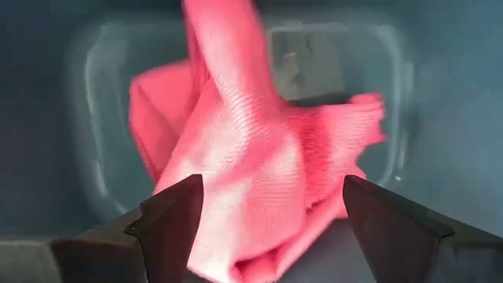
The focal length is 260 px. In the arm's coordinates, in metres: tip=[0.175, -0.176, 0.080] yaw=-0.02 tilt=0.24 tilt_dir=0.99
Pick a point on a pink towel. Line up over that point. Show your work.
Pink towel: pixel (273, 152)
Going straight down, the gripper lands at: (262, 168)
Error right in the image ≈ 0.006 m
Error up in the image ≈ 0.010 m
Image right, in the arm's axes = (cos(yaw), sin(yaw)) = (cos(-0.02), sin(-0.02)) = (1.000, -0.020)
Image up, in the arm's axes = (-sin(yaw), cos(yaw)) = (0.020, 1.000)
Move = error right · image right + error up · image up = 0.006 · (1.000, -0.020) + 0.010 · (0.020, 1.000) = (0.006, 0.010) m
Goal = tip + move = (0.175, -0.176) + (0.006, 0.010) = (0.181, -0.166) m
Distance to move = √(0.006² + 0.010²) = 0.012 m
Lined up already (within 0.02 m)? 0.012 < 0.02, so yes
